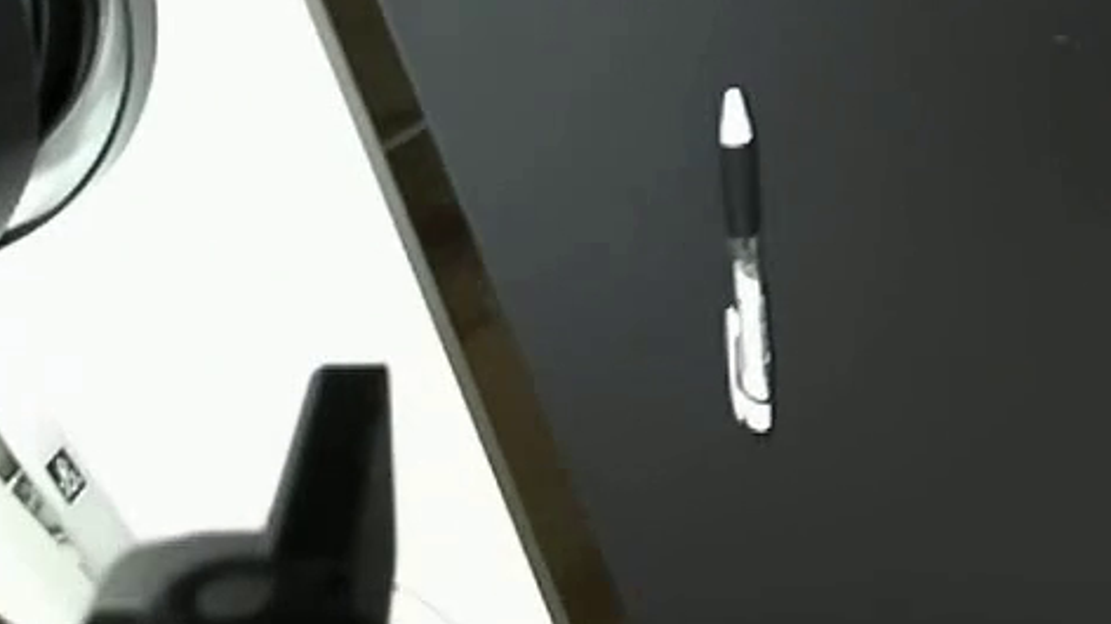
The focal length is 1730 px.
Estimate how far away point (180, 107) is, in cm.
67.1
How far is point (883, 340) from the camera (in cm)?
63.2
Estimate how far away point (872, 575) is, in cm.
66.4
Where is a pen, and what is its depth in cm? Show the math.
Location: (749, 333)
Endpoints: (739, 90), (751, 431)
Apparent span = sqrt((751 - 739)**2 + (431 - 90)**2) = 341 px
True span ~ 13.1 cm
Depth = focal length * true span / apparent span = 1730 * 13.1 / 341 = 66.5 cm
